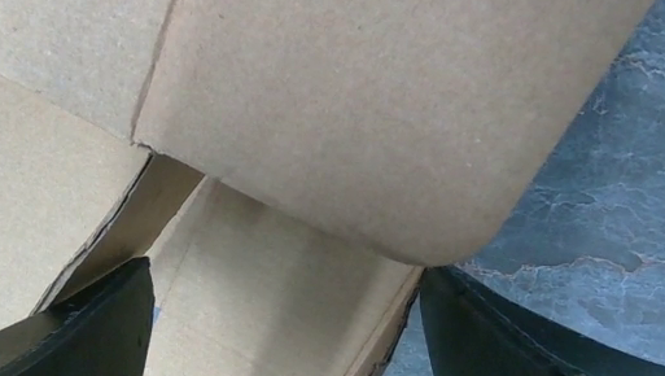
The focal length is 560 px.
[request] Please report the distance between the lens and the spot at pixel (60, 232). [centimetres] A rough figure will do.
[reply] About 17 cm from the camera.
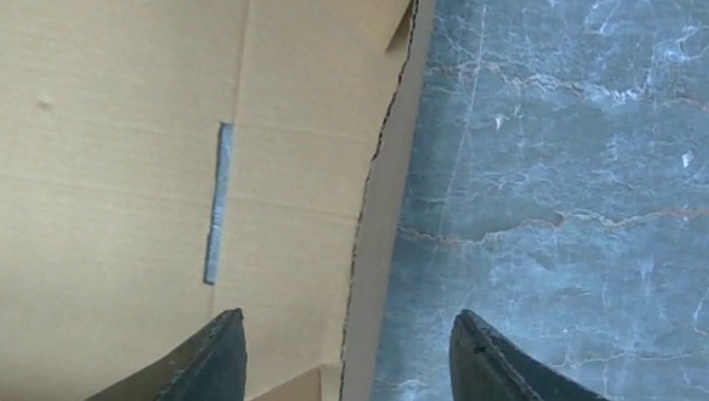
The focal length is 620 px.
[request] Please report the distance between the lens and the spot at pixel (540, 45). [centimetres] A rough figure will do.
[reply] About 22 cm from the camera.
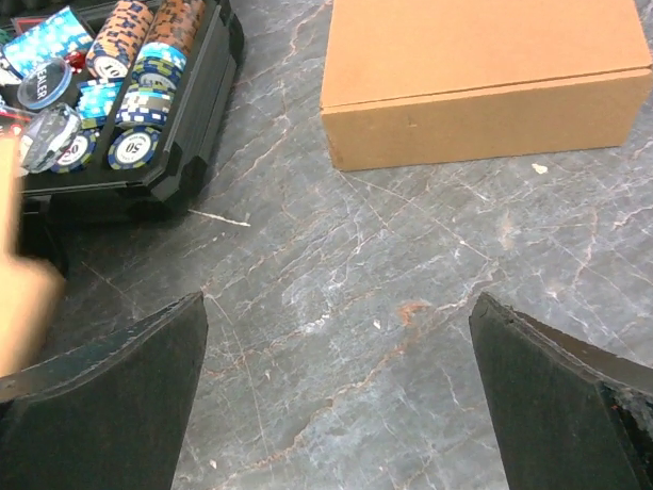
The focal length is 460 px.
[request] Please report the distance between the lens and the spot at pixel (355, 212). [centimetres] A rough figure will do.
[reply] About 31 cm from the camera.
